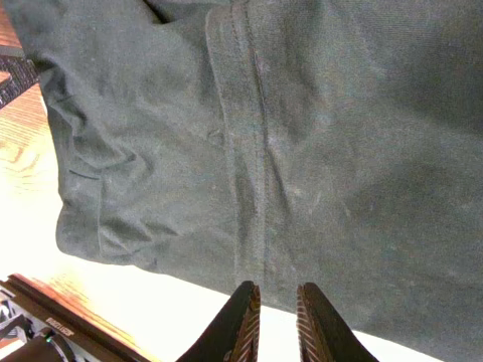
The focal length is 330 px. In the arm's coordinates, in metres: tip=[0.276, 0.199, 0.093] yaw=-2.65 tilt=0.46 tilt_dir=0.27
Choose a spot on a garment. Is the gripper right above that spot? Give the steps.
Garment: pixel (341, 144)
Spot straight below the gripper: (357, 190)
Error right in the picture ≈ -0.010 m
Error up in the picture ≈ 0.025 m
Picture right, in the arm's axes = (cos(yaw), sin(yaw)) = (cos(-2.65), sin(-2.65)) = (-0.882, -0.472)
Picture up, in the arm's axes = (-sin(yaw), cos(yaw)) = (0.472, -0.882)
Move = error right × picture right + error up × picture up = -0.010 × (-0.882, -0.472) + 0.025 × (0.472, -0.882) = (0.021, -0.017) m
Goal = tip + move = (0.276, 0.199) + (0.021, -0.017) = (0.297, 0.182) m
Distance to move = √(0.021² + (-0.017)²) = 0.027 m
Lined up (within 0.02 m)? 0.027 ≥ 0.02, so no
